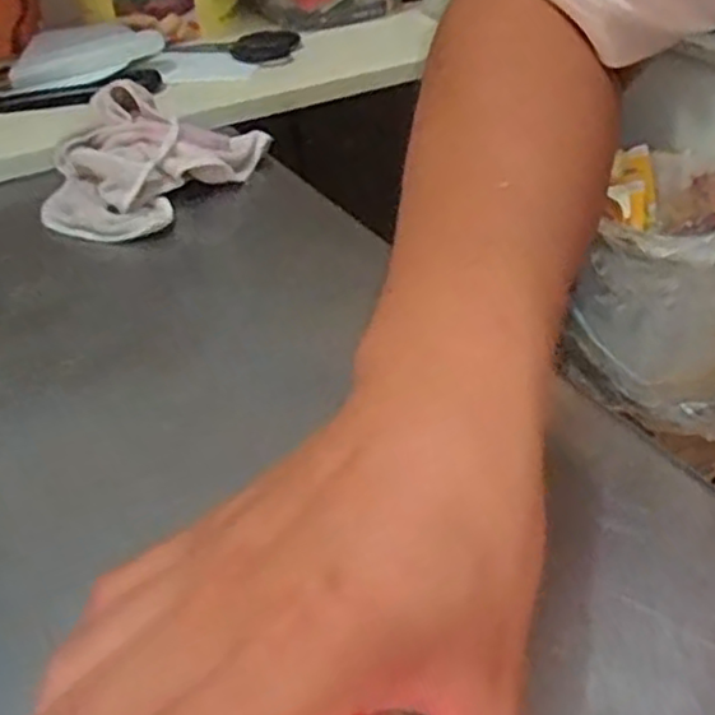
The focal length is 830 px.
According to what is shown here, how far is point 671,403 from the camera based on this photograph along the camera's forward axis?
1.140 meters

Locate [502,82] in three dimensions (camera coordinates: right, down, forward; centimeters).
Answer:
(5.0, -9.4, 27.5)

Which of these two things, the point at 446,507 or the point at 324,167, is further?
the point at 324,167

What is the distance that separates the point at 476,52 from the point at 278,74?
43.2 cm

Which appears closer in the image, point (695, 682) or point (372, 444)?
point (372, 444)

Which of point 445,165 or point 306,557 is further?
point 445,165

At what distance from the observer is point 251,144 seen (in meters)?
0.581

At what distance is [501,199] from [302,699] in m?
0.148

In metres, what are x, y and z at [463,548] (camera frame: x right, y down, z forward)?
(0.023, 0.041, 0.183)

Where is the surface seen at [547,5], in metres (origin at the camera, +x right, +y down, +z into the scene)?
(0.067, -0.125, 0.283)

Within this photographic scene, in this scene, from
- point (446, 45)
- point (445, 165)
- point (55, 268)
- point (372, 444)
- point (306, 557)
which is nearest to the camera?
point (306, 557)

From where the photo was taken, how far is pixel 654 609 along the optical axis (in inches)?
11.29

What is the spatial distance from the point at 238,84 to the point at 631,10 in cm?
44.5

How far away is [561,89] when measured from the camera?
26.9 cm

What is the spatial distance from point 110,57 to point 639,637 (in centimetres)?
58.8

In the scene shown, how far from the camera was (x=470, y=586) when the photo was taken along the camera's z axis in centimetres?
18.2

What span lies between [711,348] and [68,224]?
0.906m

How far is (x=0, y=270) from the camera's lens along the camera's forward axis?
0.486 meters

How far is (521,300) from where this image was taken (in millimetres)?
220

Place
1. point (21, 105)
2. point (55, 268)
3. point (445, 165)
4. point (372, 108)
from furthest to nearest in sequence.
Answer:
1. point (372, 108)
2. point (21, 105)
3. point (55, 268)
4. point (445, 165)

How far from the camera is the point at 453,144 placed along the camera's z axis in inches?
10.60

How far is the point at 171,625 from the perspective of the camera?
0.186 m

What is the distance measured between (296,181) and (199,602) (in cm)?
43.5
